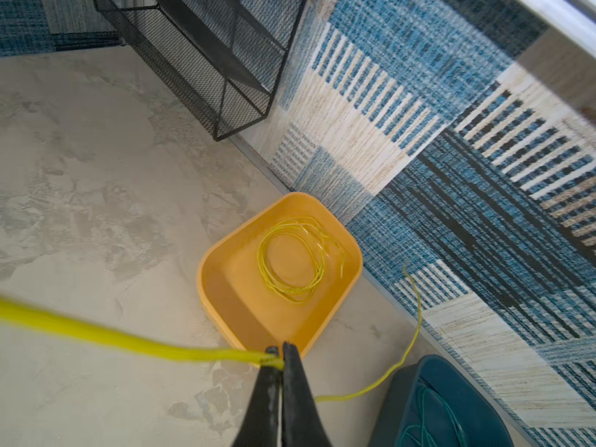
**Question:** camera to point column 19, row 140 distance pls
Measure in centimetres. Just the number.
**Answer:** 32.7

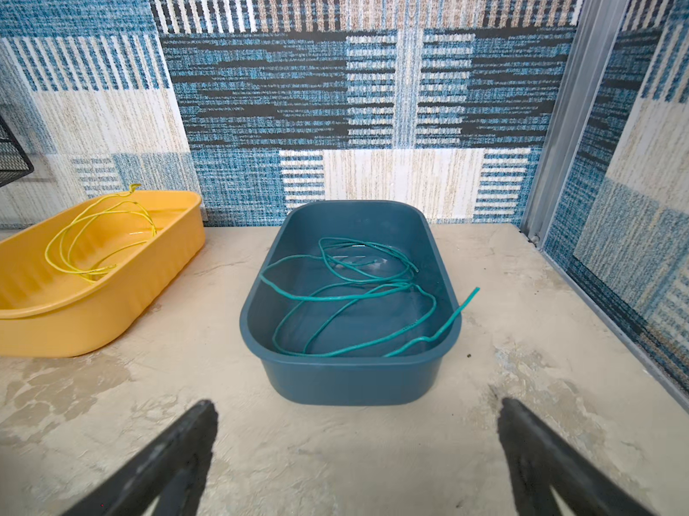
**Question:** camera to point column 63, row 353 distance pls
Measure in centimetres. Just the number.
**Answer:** 26.8

